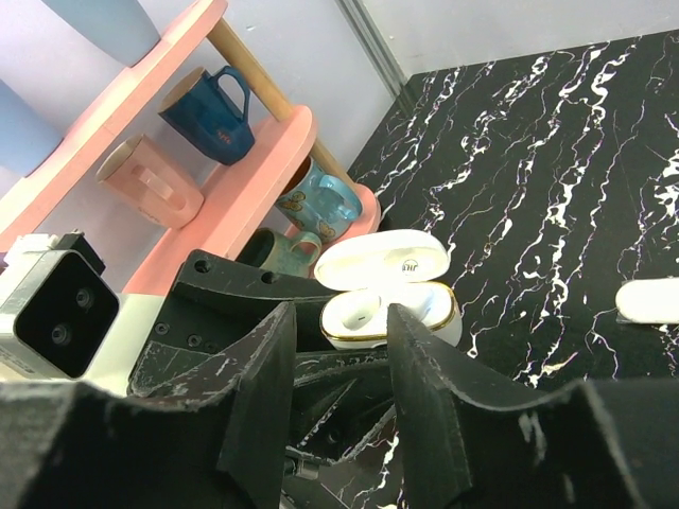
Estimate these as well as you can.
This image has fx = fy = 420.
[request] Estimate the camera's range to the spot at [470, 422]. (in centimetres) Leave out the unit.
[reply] 5.1
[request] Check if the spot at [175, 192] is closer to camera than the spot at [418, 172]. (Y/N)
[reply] Y
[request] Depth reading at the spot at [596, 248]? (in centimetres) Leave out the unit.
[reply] 42.9
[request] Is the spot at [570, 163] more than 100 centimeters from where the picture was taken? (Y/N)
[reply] N
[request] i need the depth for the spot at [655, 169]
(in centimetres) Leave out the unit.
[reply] 44.2
